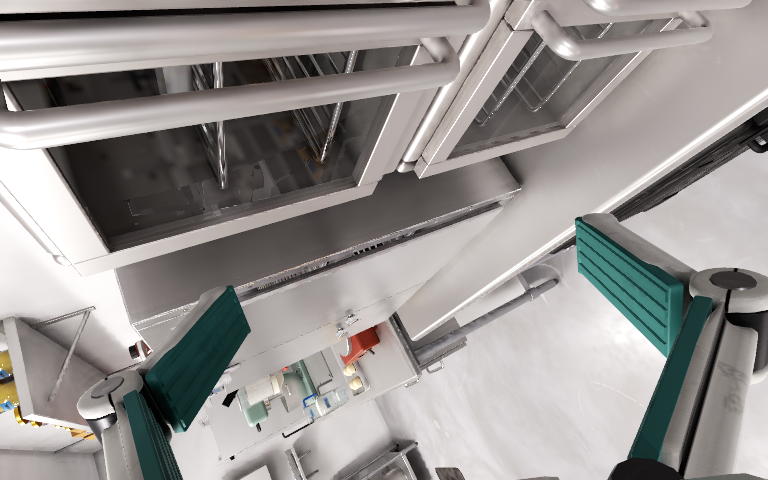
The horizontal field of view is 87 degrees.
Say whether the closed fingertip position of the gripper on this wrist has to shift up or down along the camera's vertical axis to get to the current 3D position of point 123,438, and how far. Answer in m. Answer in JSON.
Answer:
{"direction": "down", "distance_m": 0.033}

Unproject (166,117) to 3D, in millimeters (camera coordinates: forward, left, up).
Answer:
(168, 91, 51)

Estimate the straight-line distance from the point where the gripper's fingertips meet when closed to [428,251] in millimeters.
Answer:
558

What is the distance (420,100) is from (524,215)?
1.585 ft

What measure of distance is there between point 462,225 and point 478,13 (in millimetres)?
485

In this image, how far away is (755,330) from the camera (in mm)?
95

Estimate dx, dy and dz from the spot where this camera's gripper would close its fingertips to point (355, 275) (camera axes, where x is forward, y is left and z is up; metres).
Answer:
(0.457, 0.052, -0.040)

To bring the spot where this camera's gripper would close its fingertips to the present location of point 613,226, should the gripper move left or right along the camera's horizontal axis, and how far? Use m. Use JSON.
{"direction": "right", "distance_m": 0.074}

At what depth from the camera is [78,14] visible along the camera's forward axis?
6.41 inches

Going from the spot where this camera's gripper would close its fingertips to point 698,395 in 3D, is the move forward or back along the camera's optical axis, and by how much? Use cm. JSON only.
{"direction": "back", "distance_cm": 9.7}

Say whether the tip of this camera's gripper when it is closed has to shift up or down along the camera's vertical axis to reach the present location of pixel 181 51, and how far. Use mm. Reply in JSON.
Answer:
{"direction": "up", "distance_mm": 84}

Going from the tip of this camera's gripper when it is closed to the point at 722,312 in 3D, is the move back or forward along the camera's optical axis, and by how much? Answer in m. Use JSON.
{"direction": "back", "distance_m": 0.079}

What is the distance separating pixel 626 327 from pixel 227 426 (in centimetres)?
278.0

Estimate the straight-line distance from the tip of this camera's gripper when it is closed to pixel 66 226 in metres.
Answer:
0.229

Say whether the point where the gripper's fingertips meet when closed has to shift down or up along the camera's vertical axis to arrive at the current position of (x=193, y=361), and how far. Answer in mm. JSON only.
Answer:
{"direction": "down", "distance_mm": 26}

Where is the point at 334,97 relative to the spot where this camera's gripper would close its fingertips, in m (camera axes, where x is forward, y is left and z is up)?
(0.034, 0.033, 0.089)

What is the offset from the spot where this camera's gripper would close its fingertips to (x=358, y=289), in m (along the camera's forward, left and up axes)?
(0.550, 0.053, -0.073)

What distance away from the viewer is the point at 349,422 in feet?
14.444

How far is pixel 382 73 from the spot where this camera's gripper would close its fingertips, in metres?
0.116

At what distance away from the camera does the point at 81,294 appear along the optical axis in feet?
4.114
